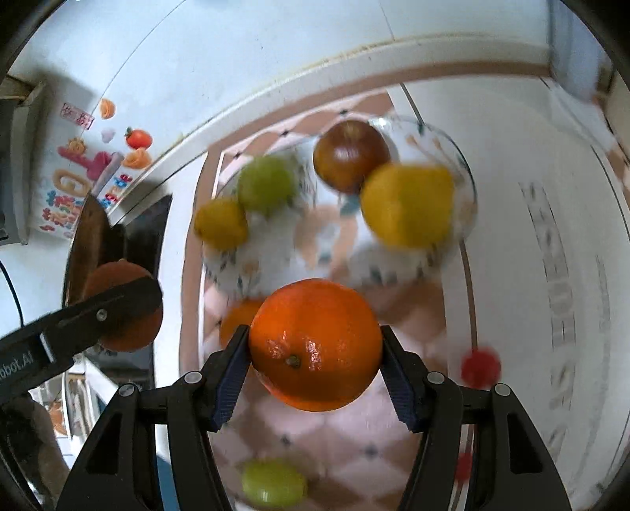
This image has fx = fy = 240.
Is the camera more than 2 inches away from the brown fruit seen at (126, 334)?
Yep.
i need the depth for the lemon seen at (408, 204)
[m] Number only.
0.133
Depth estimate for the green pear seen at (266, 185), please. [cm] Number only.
20.9
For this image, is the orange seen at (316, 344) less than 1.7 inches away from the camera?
Nope.
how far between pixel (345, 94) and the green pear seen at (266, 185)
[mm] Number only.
181
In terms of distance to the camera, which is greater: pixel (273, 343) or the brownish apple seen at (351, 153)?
brownish apple seen at (351, 153)
